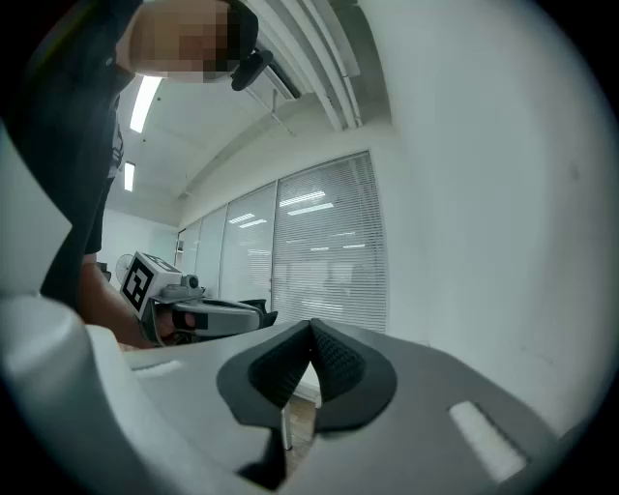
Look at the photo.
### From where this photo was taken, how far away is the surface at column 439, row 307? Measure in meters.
0.662 m

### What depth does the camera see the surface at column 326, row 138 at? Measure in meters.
1.544 m

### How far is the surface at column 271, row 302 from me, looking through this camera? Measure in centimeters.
154.5 cm

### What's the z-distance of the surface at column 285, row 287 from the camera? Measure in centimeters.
149.0 cm

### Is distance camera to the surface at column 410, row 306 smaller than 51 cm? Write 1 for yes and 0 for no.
0

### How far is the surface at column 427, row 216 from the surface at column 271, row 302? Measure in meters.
1.680 m

